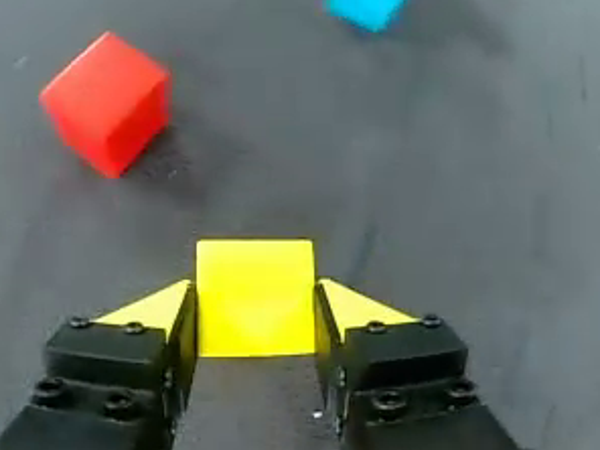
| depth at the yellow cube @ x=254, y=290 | 11.2cm |
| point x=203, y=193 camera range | 14.9cm |
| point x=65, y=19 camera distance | 15.2cm |
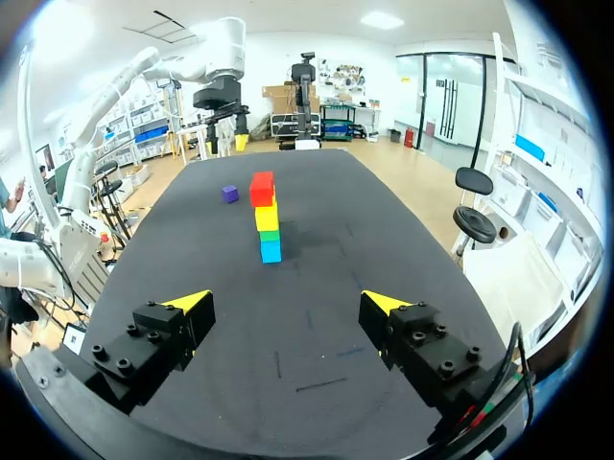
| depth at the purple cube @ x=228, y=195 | 46.7cm |
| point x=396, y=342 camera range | 6.2cm |
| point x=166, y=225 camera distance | 40.9cm |
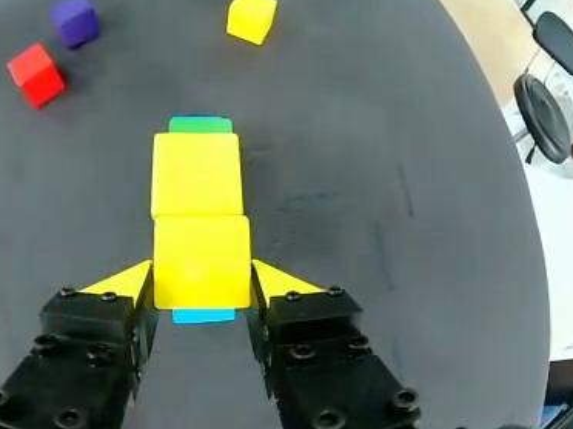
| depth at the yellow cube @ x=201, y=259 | 9.5cm |
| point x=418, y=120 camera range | 25.7cm |
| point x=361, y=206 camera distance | 22.1cm |
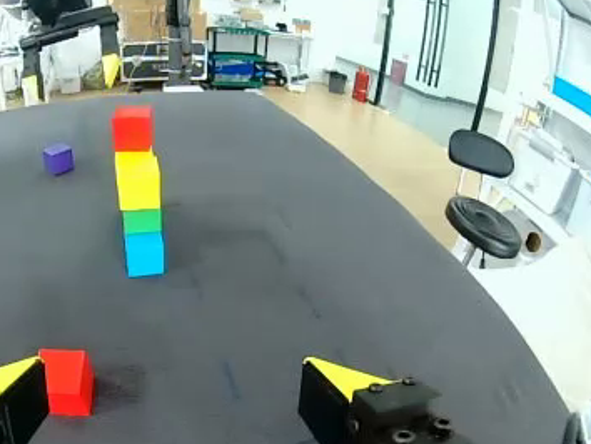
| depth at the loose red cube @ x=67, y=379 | 14.6cm |
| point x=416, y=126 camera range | 429.2cm |
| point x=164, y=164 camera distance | 43.7cm |
